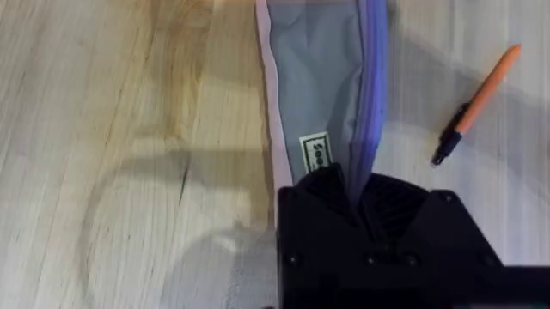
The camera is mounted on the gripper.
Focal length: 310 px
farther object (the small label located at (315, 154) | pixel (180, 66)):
pixel (180, 66)
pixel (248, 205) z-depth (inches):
10.0
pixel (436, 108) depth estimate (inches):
11.3
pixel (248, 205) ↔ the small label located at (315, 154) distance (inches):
3.2
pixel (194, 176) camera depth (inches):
10.0
